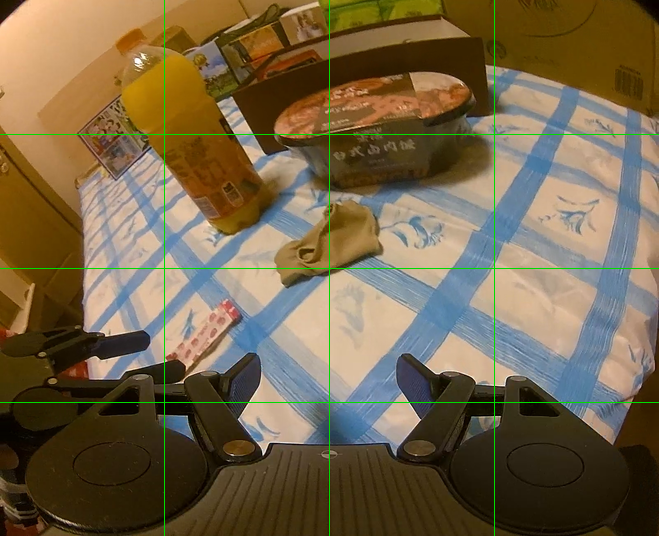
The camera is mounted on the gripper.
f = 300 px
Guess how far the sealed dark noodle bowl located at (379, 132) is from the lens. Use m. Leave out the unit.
0.248
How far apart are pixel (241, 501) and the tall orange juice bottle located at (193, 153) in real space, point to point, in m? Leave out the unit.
0.313
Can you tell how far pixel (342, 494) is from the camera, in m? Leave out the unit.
0.045
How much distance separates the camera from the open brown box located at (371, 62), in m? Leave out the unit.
0.298
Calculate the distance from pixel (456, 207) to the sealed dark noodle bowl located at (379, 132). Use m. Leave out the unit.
0.099
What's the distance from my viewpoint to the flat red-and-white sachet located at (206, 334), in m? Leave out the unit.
0.275
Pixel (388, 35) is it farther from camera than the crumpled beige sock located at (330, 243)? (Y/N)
Y
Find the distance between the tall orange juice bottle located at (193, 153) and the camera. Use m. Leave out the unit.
0.274
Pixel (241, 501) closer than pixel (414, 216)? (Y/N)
Y
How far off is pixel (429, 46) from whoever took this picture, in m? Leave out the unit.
0.268
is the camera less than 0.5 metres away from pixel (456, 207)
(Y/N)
Y
